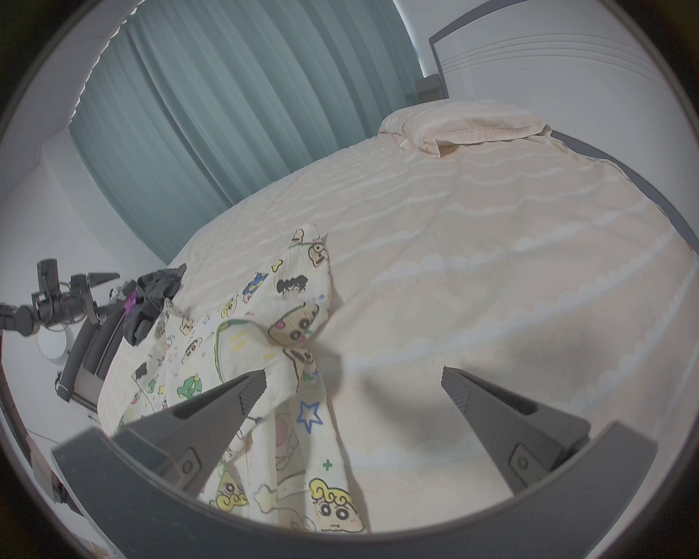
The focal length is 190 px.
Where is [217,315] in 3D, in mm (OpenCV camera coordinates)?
(-221, 60, 273)

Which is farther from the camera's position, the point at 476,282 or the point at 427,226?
the point at 427,226

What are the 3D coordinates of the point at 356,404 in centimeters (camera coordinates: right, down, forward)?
(0.6, 9.6, 12.9)

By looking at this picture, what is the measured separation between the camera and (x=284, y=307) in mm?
161

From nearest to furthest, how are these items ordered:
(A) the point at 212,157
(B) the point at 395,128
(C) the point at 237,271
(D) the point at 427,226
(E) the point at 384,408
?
(E) the point at 384,408
(D) the point at 427,226
(C) the point at 237,271
(B) the point at 395,128
(A) the point at 212,157

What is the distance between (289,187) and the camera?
0.70m

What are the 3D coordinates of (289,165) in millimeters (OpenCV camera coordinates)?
(-445, -849, 1233)

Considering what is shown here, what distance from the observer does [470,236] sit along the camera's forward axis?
184mm

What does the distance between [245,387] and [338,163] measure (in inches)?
30.66

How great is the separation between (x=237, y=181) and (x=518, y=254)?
5.738 ft

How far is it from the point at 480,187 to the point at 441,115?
0.991 ft

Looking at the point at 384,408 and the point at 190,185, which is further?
the point at 190,185

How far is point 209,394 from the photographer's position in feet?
0.17

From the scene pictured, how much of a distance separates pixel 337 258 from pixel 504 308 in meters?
0.20

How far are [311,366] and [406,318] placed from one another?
9.0 cm

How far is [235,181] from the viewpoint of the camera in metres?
1.28

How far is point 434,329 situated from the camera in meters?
0.14

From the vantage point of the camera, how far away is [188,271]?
57.3 cm

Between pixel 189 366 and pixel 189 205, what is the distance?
1.94 meters

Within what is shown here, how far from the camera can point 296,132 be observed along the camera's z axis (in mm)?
1065

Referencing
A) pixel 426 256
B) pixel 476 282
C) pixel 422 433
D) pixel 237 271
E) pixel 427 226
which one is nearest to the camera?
pixel 422 433

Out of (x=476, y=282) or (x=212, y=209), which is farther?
(x=212, y=209)

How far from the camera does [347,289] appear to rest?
0.678ft
